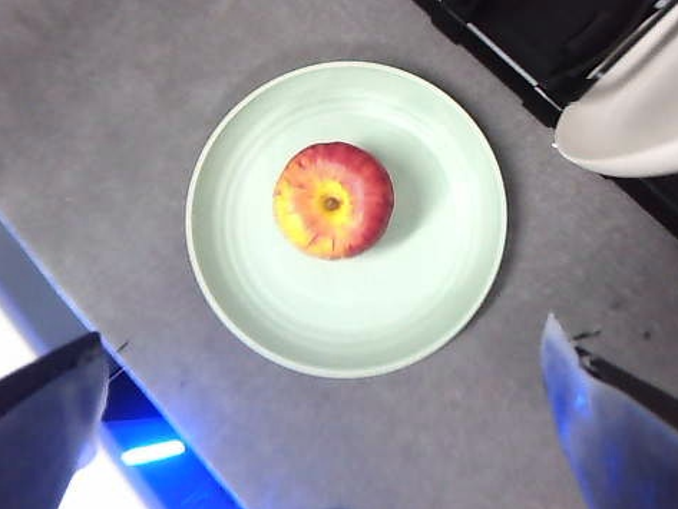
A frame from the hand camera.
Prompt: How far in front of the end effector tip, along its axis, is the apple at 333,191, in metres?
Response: I'd say 0.227 metres.

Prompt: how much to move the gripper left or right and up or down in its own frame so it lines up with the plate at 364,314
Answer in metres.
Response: Move 0.023 metres right and 0.128 metres down.

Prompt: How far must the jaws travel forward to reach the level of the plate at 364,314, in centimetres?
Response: The plate at 364,314 is 24.5 centimetres ahead.

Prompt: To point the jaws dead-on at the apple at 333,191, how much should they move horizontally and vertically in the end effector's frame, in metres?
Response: It's 0.003 metres right and 0.040 metres down.

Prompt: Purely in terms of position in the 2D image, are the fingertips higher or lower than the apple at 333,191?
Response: The fingertips are lower in the 2D image.

